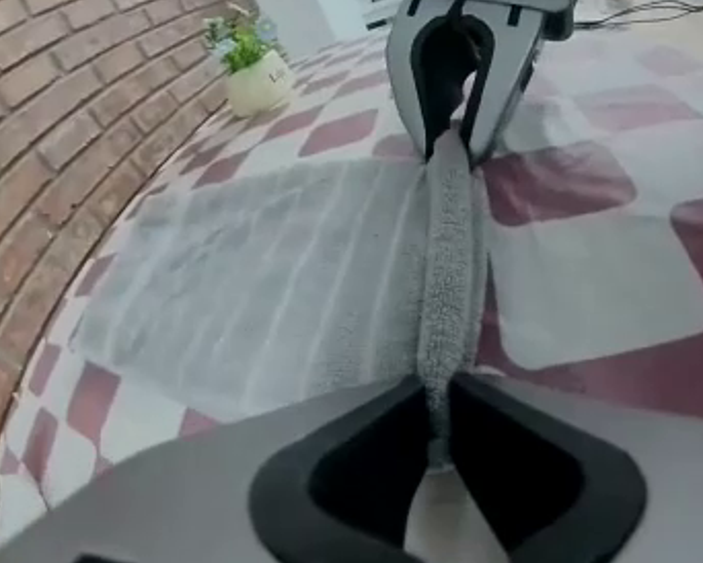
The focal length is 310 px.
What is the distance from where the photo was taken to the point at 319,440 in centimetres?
7.4

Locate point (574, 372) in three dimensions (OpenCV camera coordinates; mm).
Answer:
(80, 38, 97)

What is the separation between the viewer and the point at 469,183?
143 mm

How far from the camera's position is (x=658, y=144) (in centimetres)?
11.7

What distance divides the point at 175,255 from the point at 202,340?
111 mm

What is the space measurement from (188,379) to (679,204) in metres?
0.29

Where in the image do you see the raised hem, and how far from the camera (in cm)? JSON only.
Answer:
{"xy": [447, 261], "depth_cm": 12.6}

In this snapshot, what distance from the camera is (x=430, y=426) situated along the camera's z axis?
0.11 m

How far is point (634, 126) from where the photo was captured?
5.24 inches

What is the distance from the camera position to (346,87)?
390mm

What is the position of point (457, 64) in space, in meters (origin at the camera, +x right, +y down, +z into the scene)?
(0.071, -0.157, 0.180)

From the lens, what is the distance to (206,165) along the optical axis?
43.0 centimetres

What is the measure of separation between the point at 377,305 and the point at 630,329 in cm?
11.2

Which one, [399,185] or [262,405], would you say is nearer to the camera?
[262,405]

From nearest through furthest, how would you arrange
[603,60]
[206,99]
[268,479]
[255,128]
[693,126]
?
[268,479], [693,126], [603,60], [255,128], [206,99]

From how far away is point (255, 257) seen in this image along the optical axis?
21.5 centimetres

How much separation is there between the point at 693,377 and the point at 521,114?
0.688ft

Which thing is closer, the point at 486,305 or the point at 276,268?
the point at 486,305
